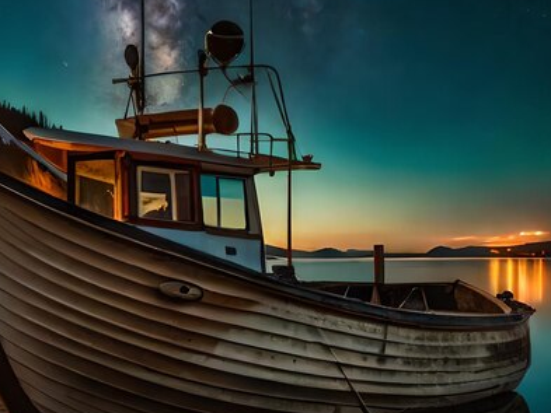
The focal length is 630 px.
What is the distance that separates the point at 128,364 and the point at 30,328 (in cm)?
96

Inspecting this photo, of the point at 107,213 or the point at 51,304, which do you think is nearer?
the point at 51,304

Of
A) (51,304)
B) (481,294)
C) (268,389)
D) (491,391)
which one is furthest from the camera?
(481,294)

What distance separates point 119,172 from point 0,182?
2101 millimetres

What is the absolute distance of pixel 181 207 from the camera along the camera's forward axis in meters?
7.37

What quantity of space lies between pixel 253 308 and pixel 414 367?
330 cm

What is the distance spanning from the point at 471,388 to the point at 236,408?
17.5ft

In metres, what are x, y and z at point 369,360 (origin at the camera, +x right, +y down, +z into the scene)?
(1.14, 1.88, 7.64)

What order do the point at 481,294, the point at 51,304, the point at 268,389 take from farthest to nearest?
the point at 481,294 → the point at 268,389 → the point at 51,304

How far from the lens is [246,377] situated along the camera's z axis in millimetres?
6326

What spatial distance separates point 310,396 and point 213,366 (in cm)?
147

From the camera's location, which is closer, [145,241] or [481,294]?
[145,241]

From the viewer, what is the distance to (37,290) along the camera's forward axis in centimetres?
528

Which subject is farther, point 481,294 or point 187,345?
point 481,294

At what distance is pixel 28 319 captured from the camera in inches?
210

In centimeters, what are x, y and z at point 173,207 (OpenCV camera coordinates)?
(-121, 2, 733)

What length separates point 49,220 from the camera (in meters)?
5.18

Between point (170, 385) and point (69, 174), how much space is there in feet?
9.13

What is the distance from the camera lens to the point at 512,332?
11548mm

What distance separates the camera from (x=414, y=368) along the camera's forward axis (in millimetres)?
8503

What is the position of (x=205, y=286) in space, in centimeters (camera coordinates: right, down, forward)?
(-67, 76, 589)

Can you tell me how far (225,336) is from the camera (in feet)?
20.0

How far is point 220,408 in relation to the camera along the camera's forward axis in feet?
20.8
